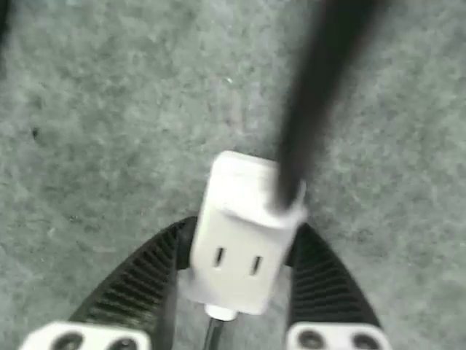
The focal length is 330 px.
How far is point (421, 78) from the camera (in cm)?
12.4
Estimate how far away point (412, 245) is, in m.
0.134
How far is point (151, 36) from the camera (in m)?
0.125
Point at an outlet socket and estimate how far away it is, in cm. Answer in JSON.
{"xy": [244, 241], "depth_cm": 11.2}
